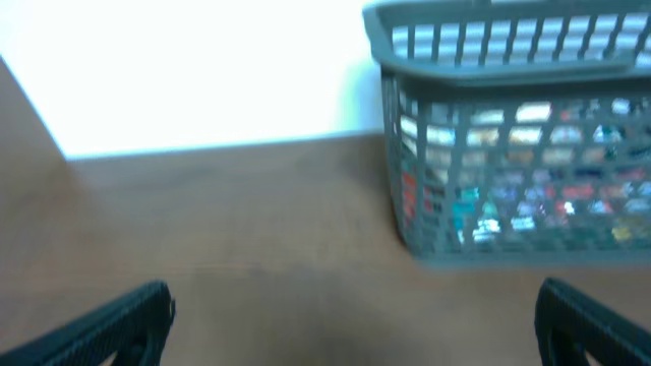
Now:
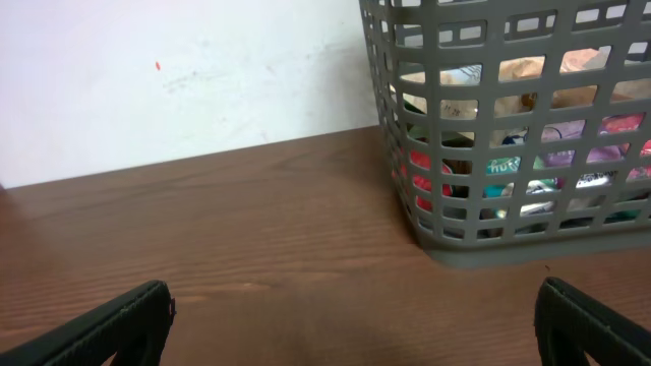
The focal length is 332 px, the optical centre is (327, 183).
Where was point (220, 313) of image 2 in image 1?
[258, 284]
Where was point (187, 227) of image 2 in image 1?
[228, 212]
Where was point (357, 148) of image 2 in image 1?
[366, 155]
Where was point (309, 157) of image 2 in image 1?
[326, 158]
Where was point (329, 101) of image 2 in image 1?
[346, 109]
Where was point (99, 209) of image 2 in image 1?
[154, 188]
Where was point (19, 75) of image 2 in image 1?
[91, 69]
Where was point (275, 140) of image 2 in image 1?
[297, 138]
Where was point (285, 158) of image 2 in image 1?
[305, 156]
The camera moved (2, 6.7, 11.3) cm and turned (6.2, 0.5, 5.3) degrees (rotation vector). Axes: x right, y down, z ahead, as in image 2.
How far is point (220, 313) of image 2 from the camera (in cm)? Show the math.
Match in image 1: (258, 284)
Lens distortion: small
With the camera's turn undone = (258, 284) rotated by (-6.2, -0.5, -5.3) degrees = (264, 331)
Parallax in x = 264 − 220 = 44 px
Pixels from centre = 264 − 327 = -63 px
Depth = (focal length × move right − pixels from centre × move ahead) / parallax = (332 × 2 − (-63) × 11.3) / 44 = (664 − (-711.9)) / 44 = 1375.9 / 44 = 31.3 cm
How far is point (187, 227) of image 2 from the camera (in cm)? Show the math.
Match in image 1: (228, 212)
Lens distortion: small
With the camera's turn undone = (228, 212) rotated by (-6.2, -0.5, -5.3) degrees = (228, 258)
Parallax in x = 228 − 187 = 41 px
Pixels from centre = 228 − 327 = -99 px
Depth = (focal length × move right − pixels from centre × move ahead) / parallax = (332 × 2 − (-99) × 11.3) / 41 = (664 − (-1118.7)) / 41 = 1782.7 / 41 = 43.5 cm
